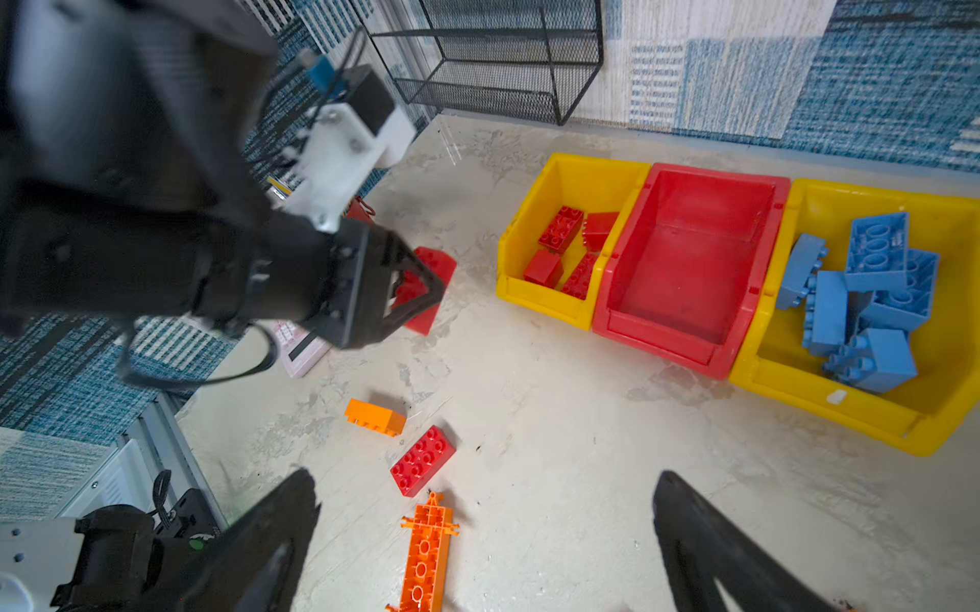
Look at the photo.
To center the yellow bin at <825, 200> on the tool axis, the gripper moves 11.8 inches right and 1.1 inches up.
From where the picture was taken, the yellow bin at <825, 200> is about 12.0 inches away.
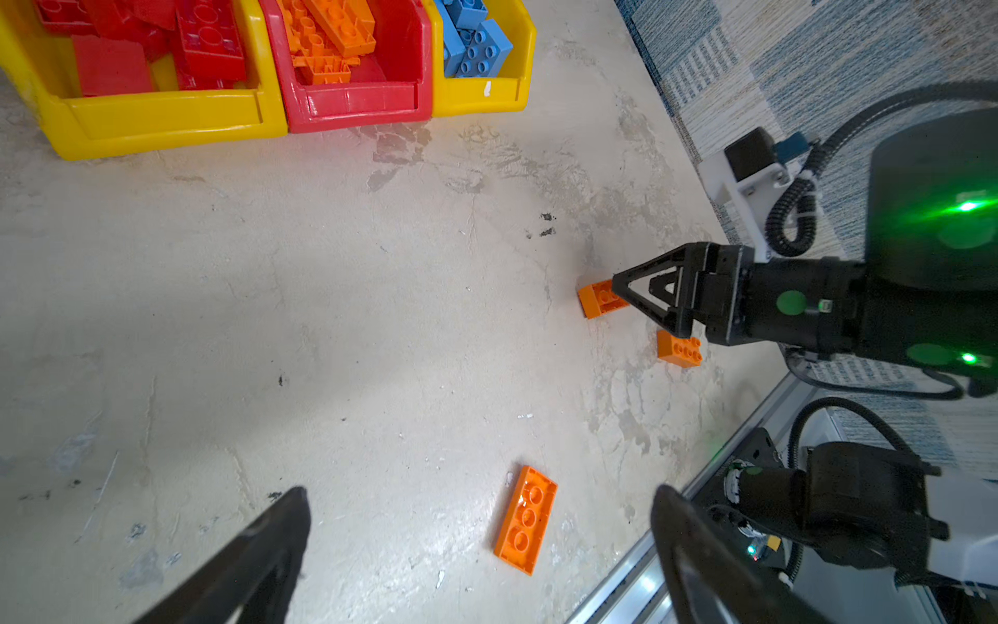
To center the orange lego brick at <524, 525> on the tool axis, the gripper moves 1.3 inches right and 6.9 inches down.
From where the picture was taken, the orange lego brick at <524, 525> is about 10.5 inches away.
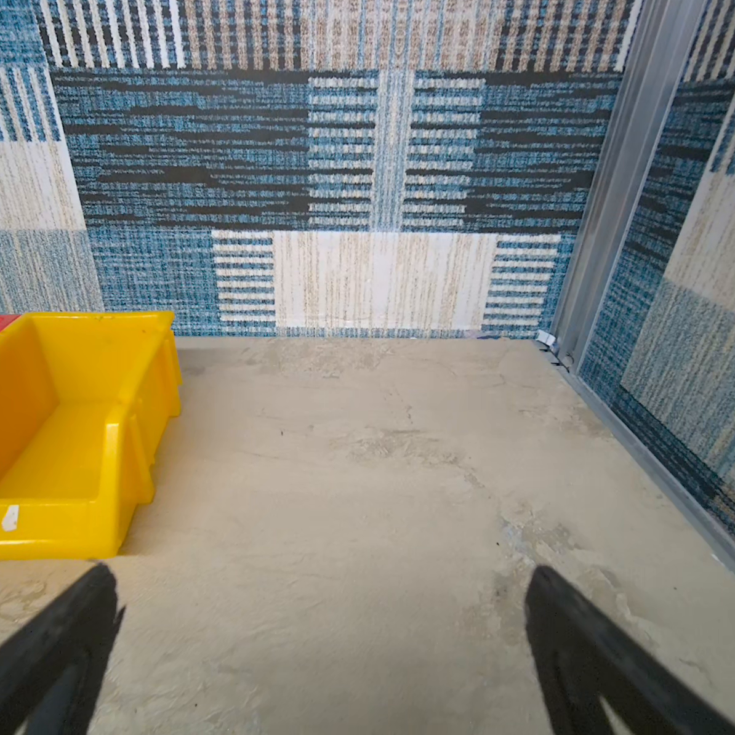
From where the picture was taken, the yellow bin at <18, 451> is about 12.1 inches away.
